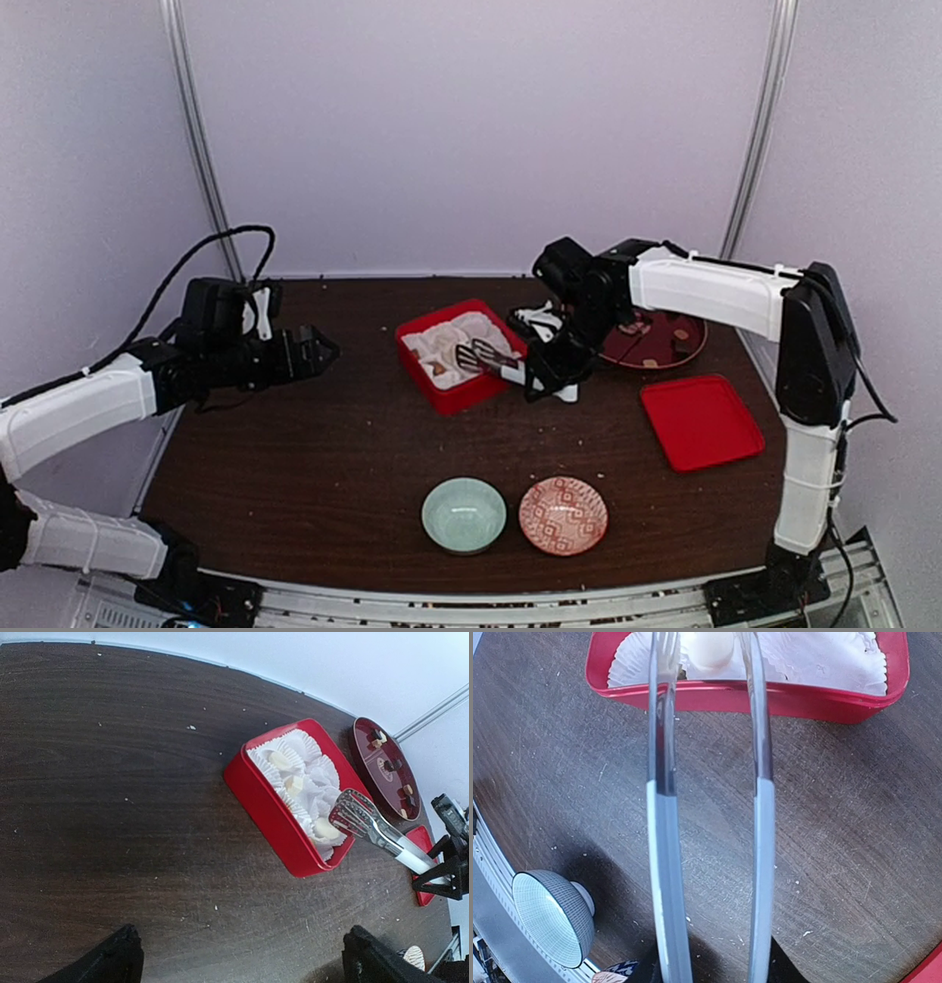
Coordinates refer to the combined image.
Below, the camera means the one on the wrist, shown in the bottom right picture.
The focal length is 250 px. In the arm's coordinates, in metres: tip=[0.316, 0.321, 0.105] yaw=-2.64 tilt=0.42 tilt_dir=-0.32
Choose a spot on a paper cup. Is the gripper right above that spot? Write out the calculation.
Paper cup: pixel (631, 665)
Where the gripper would land: (750, 866)
Error right in the image ≈ -0.082 m
Error up in the image ≈ 0.154 m
Image right, in the arm's axes = (cos(yaw), sin(yaw)) = (cos(-2.64), sin(-2.64)) = (-0.877, -0.481)
Image up, in the arm's axes = (-sin(yaw), cos(yaw)) = (0.481, -0.877)
Move = error right × image right + error up × image up = -0.082 × (-0.877, -0.481) + 0.154 × (0.481, -0.877) = (0.146, -0.096) m
New position = tip + move = (0.316, 0.321) + (0.146, -0.096) = (0.462, 0.225) m
Distance to move = √(0.146² + (-0.096)²) = 0.175 m
Lined up (within 0.02 m)? 0.175 ≥ 0.02, so no
